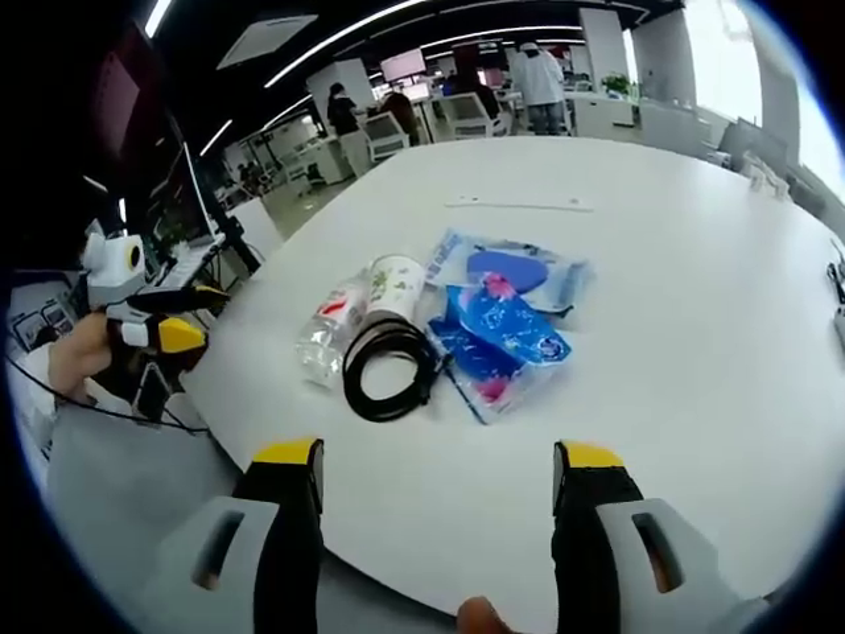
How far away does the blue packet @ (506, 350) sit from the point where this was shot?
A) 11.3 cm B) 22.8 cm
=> B
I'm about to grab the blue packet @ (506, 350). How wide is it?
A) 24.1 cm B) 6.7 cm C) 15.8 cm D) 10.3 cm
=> D
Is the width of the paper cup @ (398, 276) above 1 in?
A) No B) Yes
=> B
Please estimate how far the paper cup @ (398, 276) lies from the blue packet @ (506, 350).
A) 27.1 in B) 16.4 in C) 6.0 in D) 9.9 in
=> C
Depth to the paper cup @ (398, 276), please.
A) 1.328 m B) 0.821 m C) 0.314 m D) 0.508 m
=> C
